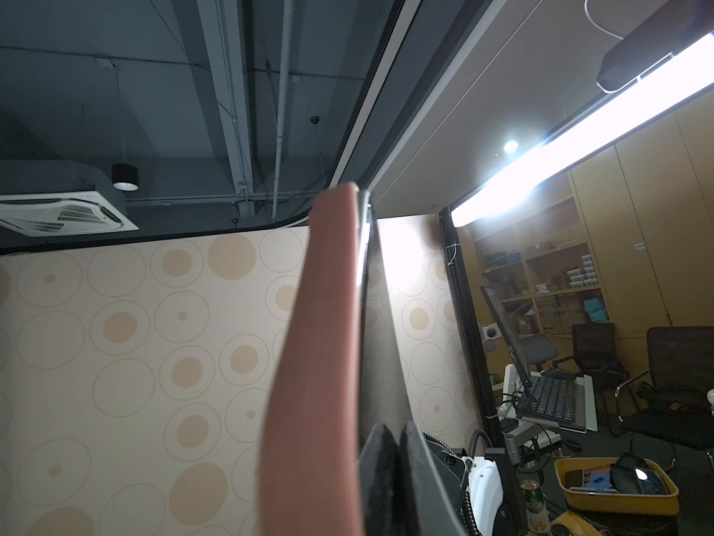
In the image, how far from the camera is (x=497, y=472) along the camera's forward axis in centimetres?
41.9

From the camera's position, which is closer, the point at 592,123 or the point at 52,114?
the point at 592,123

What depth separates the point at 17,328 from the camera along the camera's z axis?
0.60 m

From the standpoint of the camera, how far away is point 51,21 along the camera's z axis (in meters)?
2.15

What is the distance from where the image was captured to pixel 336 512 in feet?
0.20

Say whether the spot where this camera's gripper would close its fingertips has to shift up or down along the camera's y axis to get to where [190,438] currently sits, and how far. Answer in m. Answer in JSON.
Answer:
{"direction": "down", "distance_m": 0.279}

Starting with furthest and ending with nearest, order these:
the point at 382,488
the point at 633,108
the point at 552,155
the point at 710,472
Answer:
the point at 710,472
the point at 552,155
the point at 633,108
the point at 382,488

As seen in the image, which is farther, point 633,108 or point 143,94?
point 143,94

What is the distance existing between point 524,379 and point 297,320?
2.416 ft

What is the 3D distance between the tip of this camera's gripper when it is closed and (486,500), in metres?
0.39

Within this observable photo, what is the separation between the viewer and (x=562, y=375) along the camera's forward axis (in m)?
0.97

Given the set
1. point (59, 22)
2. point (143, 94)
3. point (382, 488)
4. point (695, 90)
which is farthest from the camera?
point (143, 94)

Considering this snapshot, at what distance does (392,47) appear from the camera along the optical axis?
1.64 metres

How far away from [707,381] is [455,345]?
2.31 meters

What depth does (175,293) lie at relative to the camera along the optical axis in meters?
0.68

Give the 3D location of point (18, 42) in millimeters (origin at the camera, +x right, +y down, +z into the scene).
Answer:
(-2393, -1498, 2235)

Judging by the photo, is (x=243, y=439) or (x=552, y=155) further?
(x=243, y=439)

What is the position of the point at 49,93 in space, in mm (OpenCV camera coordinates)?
(-2546, -1356, 2607)

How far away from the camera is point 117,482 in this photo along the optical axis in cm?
59.3

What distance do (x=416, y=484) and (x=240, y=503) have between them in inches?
29.53

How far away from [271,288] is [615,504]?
4.388 feet

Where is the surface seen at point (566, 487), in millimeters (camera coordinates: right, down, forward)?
(824, 805, 1135)

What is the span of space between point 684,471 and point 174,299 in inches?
123.77

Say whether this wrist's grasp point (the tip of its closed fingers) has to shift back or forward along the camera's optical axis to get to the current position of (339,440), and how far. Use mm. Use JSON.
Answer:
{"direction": "back", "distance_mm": 32}

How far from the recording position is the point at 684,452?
2030 mm

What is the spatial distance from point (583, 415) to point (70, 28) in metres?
3.54

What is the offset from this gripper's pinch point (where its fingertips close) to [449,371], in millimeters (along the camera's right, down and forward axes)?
(251, 218, 722)
